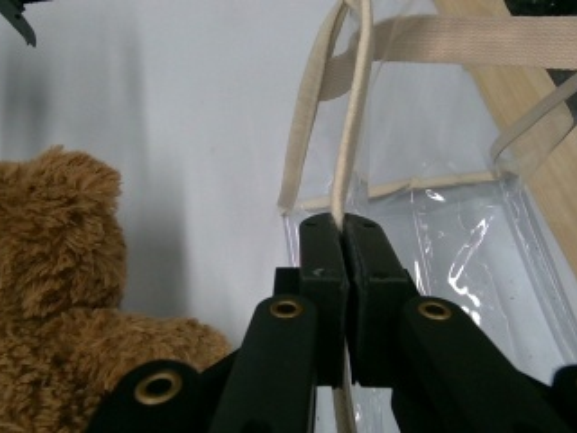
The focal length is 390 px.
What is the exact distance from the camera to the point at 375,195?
12.58 inches

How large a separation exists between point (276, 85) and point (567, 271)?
0.288m

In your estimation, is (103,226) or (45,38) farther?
(45,38)

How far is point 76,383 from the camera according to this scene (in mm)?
193

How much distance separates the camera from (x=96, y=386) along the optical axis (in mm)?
198

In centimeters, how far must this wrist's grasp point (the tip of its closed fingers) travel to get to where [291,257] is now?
19.3

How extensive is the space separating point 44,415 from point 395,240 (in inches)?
9.52

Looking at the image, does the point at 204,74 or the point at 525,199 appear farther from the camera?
the point at 204,74

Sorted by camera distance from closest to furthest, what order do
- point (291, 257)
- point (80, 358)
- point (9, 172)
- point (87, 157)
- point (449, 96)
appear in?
point (80, 358) < point (9, 172) < point (87, 157) < point (291, 257) < point (449, 96)

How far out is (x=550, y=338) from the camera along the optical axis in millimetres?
266

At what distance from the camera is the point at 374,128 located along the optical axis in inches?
13.66

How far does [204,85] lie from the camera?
377 mm

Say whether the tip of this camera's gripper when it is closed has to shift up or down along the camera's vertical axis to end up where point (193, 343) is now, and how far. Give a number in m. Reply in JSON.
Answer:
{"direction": "down", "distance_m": 0.069}

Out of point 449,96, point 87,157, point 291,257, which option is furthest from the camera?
point 449,96

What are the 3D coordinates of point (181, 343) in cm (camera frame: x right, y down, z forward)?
(-6.1, 7.3, 22.5)

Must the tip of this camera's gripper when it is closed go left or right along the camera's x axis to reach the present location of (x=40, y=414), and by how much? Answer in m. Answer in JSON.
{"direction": "left", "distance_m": 0.123}

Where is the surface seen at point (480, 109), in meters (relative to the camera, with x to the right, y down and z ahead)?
(0.174, -0.097, 0.350)

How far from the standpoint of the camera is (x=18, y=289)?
19.8 cm

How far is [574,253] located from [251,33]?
1.154 ft

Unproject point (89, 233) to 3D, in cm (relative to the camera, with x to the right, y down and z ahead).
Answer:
(-11.3, 1.0, 22.4)

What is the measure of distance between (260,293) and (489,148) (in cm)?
22.9

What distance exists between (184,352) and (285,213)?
0.136 m

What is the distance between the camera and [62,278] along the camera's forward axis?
0.210 metres

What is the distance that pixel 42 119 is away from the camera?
37.0cm

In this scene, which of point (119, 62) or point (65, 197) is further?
point (119, 62)

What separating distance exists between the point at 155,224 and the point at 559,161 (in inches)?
13.57

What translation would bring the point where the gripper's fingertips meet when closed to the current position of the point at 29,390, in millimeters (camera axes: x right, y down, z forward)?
(-129, 73, 68)
